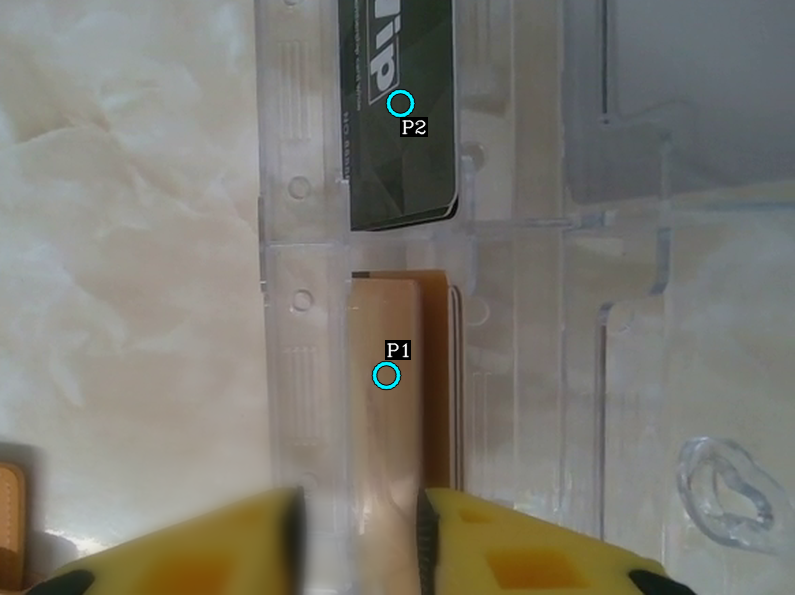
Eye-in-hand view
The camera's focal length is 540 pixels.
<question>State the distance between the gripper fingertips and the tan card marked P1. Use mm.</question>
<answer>roughly 27 mm</answer>
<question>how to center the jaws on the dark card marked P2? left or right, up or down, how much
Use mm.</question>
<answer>right by 8 mm / up by 63 mm</answer>
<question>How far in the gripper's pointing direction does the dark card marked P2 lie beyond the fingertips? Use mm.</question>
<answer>roughly 48 mm</answer>
